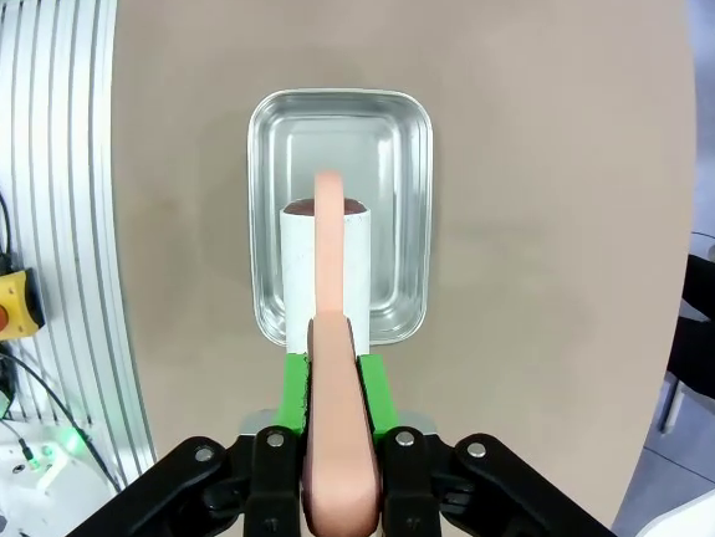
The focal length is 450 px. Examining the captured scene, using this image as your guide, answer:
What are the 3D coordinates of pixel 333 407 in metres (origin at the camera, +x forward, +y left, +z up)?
(0.125, 0.007, -0.040)

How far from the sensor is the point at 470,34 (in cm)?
34.6

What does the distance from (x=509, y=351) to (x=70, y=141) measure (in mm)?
539

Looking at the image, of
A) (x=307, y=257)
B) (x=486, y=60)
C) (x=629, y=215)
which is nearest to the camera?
(x=307, y=257)

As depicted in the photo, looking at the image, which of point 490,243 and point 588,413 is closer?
point 490,243

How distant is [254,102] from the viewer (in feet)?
1.100

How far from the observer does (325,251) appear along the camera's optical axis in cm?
18.8

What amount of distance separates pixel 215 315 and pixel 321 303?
0.692 feet

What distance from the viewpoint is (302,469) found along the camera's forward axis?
0.106m

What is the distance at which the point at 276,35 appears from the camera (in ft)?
1.067

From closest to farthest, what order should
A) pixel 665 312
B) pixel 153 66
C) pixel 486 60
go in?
pixel 153 66, pixel 486 60, pixel 665 312

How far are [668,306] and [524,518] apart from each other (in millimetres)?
480

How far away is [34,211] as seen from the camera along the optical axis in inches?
17.95

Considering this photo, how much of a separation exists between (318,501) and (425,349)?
316 mm

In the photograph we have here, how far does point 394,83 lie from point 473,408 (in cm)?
31.1

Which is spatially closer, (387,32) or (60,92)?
(387,32)

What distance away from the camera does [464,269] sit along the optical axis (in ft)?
1.284

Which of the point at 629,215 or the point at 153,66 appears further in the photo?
the point at 629,215

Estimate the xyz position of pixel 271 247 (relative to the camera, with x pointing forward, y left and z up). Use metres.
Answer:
(0.331, 0.064, 0.015)

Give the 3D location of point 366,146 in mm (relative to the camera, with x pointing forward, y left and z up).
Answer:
(315, -6, 87)

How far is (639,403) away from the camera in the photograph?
0.467 metres

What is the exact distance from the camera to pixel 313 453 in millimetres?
107

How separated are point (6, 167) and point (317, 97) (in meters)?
0.435
